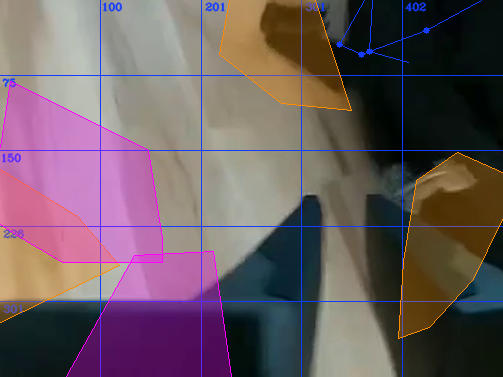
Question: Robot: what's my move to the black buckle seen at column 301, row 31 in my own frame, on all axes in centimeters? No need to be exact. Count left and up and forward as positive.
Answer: [1, 3, 16]

